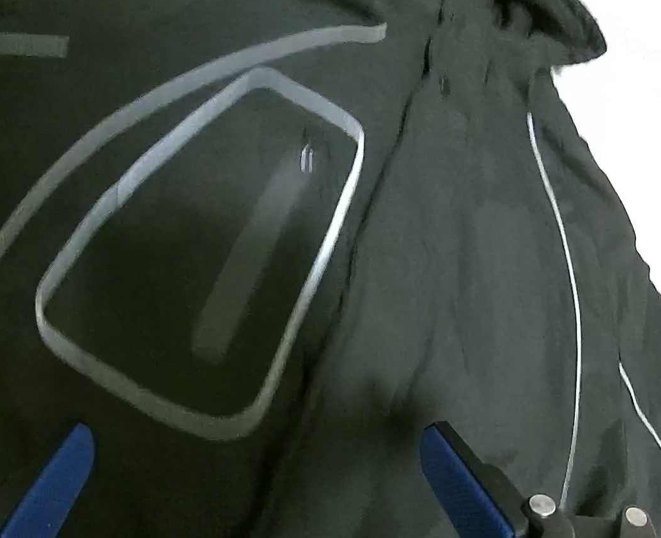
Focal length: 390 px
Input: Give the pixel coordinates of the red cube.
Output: There isn't a red cube in this view.
